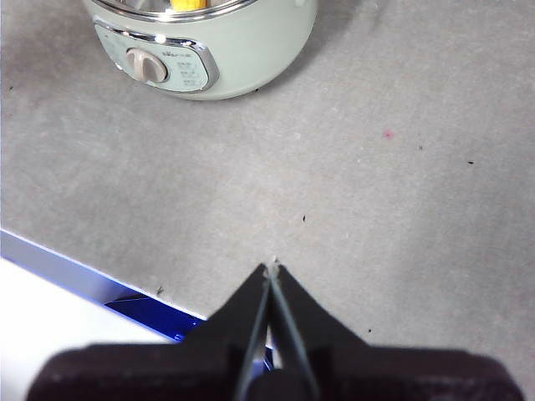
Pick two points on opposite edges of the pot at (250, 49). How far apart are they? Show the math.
Physical size ≈ 20.2 cm
Edge pixels: (104, 50), (301, 50)
Size in pixels = 301 − 104 = 197 px
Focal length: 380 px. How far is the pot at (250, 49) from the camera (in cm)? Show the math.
Depth = focal length × physical size ÷ size in pixels = 380 × 20.2 ÷ 197 = 39.0 cm
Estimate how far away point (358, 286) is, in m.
0.37
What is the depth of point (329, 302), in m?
0.37
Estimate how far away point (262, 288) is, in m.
0.11
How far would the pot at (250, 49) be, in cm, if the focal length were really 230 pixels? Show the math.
Depth = focal length × physical size ÷ size in pixels = 230 × 20.2 ÷ 197 = 23.6 cm
